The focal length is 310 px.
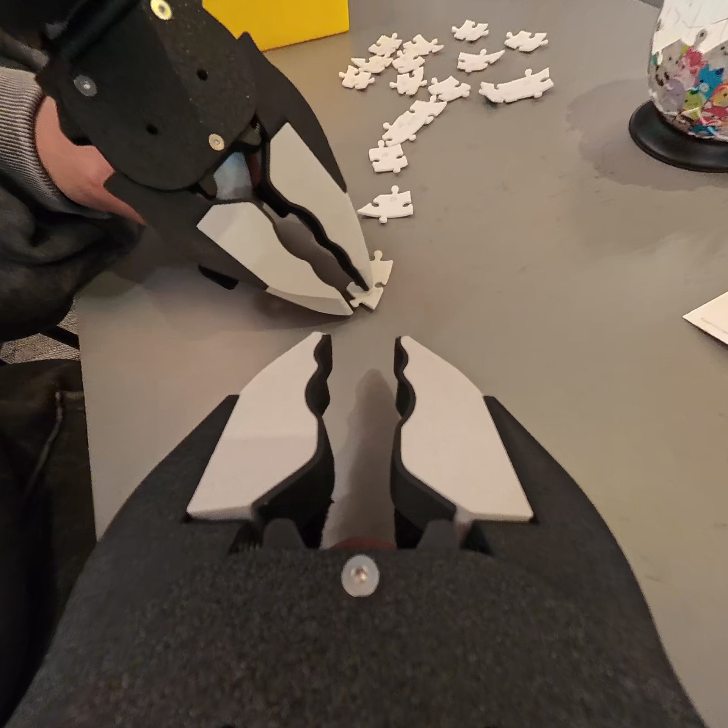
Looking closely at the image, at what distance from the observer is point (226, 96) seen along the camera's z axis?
12.7 centimetres

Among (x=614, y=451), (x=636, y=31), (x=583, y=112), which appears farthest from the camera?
(x=636, y=31)

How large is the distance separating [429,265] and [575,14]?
1.107ft

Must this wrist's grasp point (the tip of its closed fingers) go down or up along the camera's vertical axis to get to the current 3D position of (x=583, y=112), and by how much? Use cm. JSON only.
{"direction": "up", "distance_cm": 19.1}

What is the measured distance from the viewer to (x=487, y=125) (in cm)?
25.4

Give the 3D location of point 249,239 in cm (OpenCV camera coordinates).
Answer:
(-5.6, -6.1, 14.9)

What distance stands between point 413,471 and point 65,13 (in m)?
0.16

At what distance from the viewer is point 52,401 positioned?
0.23m

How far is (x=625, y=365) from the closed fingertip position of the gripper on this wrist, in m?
0.14

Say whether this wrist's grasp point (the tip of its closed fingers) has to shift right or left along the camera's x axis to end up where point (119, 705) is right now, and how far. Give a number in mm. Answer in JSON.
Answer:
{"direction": "left", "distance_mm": 29}

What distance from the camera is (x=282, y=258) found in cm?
15.8

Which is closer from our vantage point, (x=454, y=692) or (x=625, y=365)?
(x=454, y=692)

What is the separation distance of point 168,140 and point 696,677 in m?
0.29

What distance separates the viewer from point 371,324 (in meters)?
0.19

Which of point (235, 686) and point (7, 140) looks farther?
point (7, 140)

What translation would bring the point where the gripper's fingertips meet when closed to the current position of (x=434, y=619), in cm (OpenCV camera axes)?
(1.1, 4.8, -9.8)

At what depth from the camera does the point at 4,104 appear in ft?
0.48

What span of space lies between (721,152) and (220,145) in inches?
12.09

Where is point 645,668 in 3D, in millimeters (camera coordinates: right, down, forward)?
(40, 43, 43)

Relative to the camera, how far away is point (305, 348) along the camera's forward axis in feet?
0.38

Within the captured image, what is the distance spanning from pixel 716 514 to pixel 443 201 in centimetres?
22.8

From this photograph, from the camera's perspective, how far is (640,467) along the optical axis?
144 mm

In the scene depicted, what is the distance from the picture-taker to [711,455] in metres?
0.14

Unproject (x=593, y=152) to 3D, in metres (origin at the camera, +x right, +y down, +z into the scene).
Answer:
(0.171, -0.157, 0.227)

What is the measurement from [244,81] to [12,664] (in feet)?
0.94

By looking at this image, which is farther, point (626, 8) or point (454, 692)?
point (626, 8)

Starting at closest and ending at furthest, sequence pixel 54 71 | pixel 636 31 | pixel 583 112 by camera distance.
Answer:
pixel 54 71, pixel 583 112, pixel 636 31
